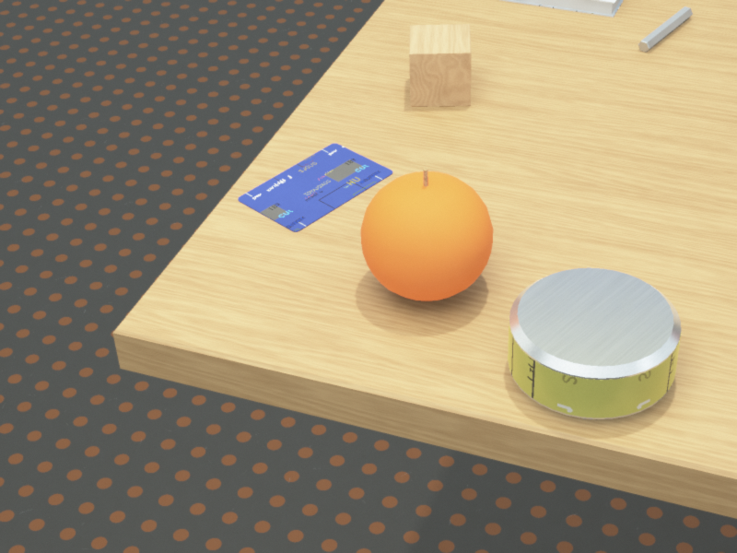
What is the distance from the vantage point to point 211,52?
2958 mm

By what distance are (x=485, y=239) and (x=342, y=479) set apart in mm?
1255

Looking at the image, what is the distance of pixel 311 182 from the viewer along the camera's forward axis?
821mm

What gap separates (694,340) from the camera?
2.261ft

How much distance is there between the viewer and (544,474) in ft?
6.232

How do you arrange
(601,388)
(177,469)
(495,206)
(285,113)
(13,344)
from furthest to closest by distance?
(285,113) > (13,344) > (177,469) > (495,206) > (601,388)

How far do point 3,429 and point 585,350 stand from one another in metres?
1.551

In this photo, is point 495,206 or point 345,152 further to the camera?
point 345,152

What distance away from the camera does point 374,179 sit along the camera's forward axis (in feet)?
2.693

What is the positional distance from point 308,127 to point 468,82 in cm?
11.1

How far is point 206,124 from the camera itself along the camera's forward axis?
2.711 metres

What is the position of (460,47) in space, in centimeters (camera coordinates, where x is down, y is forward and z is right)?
(-15.1, 86.9, 6.1)

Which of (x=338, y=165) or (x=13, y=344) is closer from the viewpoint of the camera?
(x=338, y=165)

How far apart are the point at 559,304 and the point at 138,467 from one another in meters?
1.380

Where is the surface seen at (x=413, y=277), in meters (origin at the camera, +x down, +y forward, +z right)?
(0.001, 0.690, 0.023)

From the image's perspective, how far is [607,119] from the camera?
0.867 metres

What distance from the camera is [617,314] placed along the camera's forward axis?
25.75 inches
